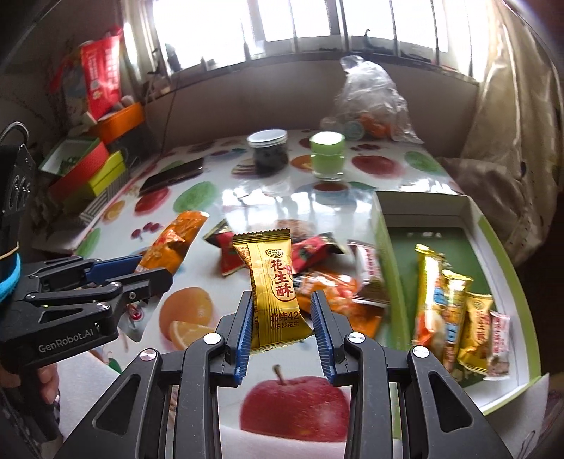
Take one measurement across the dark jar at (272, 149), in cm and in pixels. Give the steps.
True size ≈ 6.4 cm
Edges: (252, 156), (287, 145)
Size in the image = √((287 − 252)² + (156 − 145)²) = 37 px
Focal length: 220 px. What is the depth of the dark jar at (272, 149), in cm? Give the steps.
Distance = focal length × true size / size in the image = 220 × 6.4 / 37 = 38.1 cm
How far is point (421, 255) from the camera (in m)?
0.185
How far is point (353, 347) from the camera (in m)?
0.072
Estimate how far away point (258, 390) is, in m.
0.140
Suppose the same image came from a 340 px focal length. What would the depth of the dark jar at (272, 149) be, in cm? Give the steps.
Distance = focal length × true size / size in the image = 340 × 6.4 / 37 = 58.8 cm
